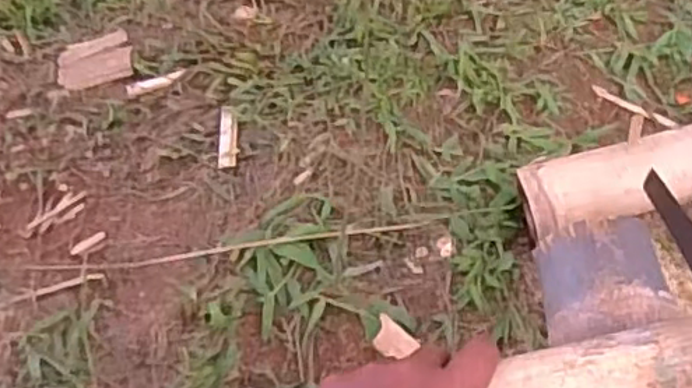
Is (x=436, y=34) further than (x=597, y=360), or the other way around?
(x=436, y=34)

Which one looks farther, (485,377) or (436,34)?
(436,34)

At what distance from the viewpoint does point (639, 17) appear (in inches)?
38.02

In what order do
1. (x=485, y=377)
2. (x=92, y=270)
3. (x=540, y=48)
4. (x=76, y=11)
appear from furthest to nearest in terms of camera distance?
(x=76, y=11), (x=540, y=48), (x=92, y=270), (x=485, y=377)

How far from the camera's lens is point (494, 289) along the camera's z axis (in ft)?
2.498

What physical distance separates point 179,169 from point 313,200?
16.3 centimetres

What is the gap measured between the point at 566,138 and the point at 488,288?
209 mm

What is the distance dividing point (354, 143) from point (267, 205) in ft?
0.382

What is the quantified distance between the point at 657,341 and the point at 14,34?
2.970ft

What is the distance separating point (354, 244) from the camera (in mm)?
813

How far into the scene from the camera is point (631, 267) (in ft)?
1.909

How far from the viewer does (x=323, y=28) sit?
1018mm

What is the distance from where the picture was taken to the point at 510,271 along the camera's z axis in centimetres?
77.0

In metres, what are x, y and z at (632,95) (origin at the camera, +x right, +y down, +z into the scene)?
(0.338, -0.115, 0.912)

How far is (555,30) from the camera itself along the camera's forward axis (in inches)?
38.27

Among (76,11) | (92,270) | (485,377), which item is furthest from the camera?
(76,11)

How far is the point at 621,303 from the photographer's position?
0.564m

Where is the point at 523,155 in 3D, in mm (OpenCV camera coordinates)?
(191, -41, 854)

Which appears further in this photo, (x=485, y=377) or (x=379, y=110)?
(x=379, y=110)

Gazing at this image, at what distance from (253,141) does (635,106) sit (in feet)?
1.445

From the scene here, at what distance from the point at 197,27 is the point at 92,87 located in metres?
0.143

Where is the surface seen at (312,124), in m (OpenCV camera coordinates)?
(-0.036, -0.078, 0.925)

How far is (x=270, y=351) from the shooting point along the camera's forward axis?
75.7 cm
